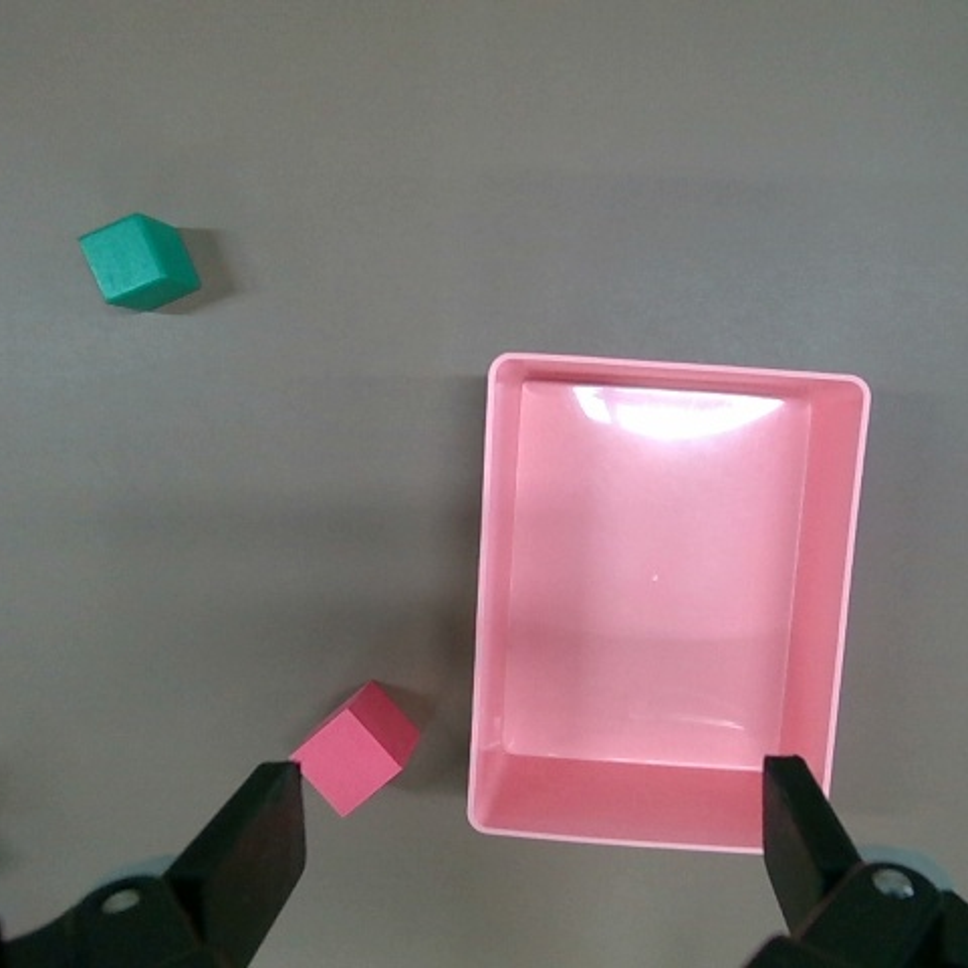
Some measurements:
### Say whether the arm needs to shift left or right to align with the pink bin @ 672,503.
right

### How far away from the fingertips is the pink-red cube @ 364,745?
44.3 cm

### What is the remaining forward travel for the fingers to reach the pink bin @ 672,503?
43.4 cm

